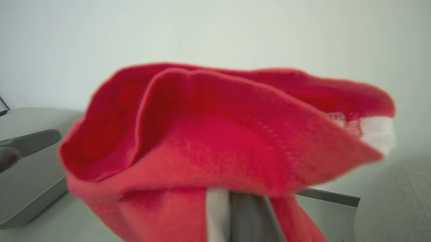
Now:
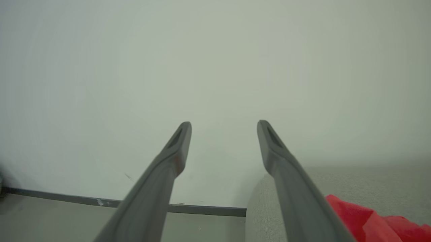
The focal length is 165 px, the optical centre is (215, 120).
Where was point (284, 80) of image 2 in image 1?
out of view
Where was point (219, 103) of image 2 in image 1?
[353, 69]
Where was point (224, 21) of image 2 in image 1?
out of view
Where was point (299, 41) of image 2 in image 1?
out of view
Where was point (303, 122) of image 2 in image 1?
out of view
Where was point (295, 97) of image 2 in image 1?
out of view
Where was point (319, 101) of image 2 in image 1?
out of view
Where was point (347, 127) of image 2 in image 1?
out of view
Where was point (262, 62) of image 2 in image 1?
out of view
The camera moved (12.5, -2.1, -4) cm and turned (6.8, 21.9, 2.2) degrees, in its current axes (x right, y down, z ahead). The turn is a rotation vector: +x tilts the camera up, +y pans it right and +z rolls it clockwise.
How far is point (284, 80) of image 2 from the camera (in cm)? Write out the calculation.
Same point in image 1: out of view, so can't triangulate
Depth ~ 41.0 cm
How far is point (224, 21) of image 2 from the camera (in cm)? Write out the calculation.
Same point in image 1: out of view, so can't triangulate
Depth ~ 37.6 cm
